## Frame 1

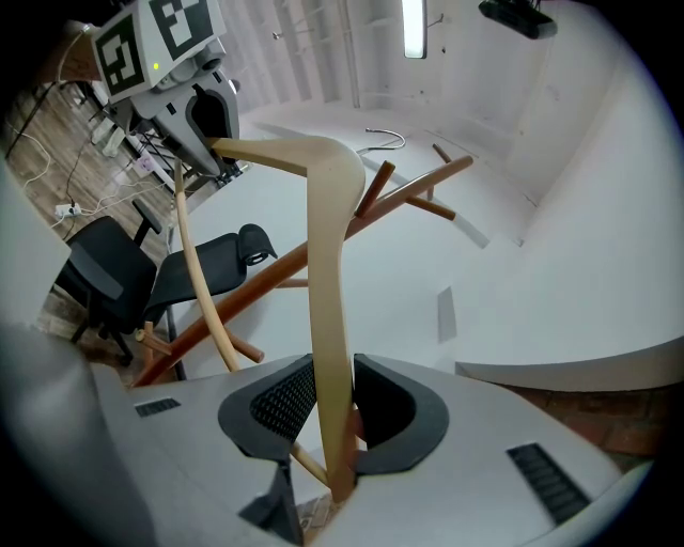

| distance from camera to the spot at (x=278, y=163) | 11.6 centimetres. |
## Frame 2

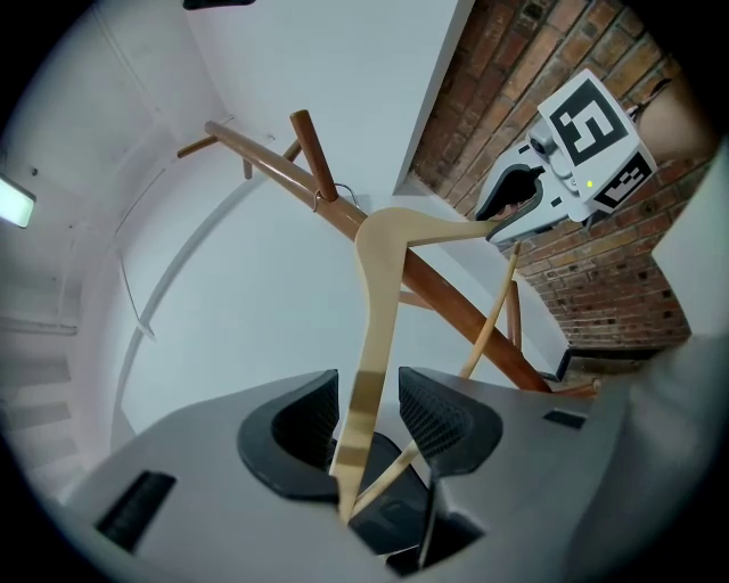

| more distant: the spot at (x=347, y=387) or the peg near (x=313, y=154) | The spot at (x=347, y=387). |
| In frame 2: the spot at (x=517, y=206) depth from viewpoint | 16.9 centimetres. |
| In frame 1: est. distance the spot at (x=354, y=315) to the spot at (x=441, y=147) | 162.6 centimetres. |
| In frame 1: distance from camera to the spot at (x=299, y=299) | 79.7 centimetres. |
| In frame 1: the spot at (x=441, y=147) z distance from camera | 110.3 centimetres. |
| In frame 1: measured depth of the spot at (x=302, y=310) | 77.3 centimetres. |
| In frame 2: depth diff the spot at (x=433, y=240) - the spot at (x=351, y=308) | -53.2 centimetres. |
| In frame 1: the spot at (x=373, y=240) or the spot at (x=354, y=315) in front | The spot at (x=354, y=315). |
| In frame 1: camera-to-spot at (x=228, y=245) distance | 76.7 centimetres. |
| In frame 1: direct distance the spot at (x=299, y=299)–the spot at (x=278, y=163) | 73.5 centimetres. |
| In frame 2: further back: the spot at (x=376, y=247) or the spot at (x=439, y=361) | The spot at (x=439, y=361). |
